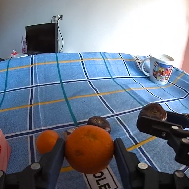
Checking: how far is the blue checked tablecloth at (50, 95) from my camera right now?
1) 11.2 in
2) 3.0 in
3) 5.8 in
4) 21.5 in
1) 11.2 in
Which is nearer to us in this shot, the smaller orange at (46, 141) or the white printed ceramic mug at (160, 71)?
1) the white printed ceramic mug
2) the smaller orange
2) the smaller orange
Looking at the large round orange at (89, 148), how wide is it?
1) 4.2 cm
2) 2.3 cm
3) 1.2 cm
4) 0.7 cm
1) 4.2 cm
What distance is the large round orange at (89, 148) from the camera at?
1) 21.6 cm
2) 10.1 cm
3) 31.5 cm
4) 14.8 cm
2) 10.1 cm
